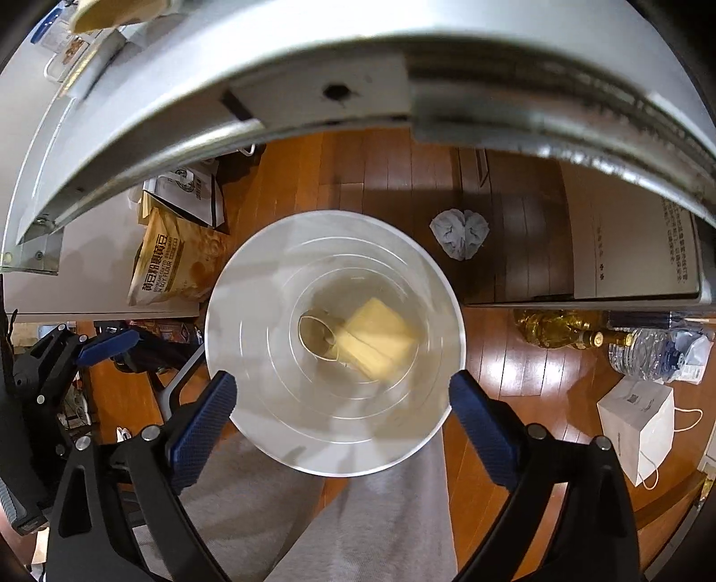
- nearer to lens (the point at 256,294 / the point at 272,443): point at 272,443
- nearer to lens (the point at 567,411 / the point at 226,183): point at 567,411
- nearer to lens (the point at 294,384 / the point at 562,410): point at 294,384
